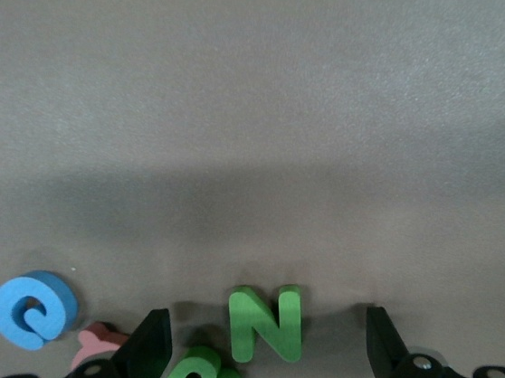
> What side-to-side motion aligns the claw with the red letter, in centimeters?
7.4 centimetres to the left
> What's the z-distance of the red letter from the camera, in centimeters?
15.0 centimetres
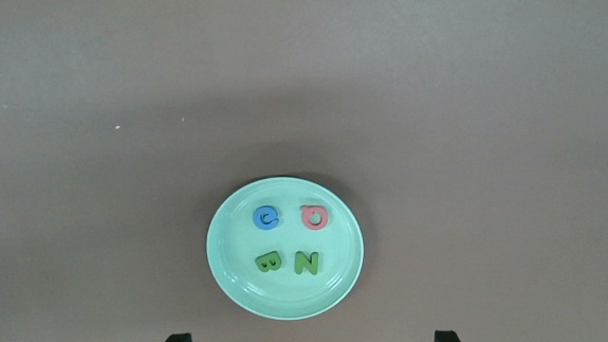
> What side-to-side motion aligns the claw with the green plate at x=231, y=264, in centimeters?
13.1 centimetres to the left
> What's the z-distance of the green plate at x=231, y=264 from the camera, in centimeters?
54.0 centimetres
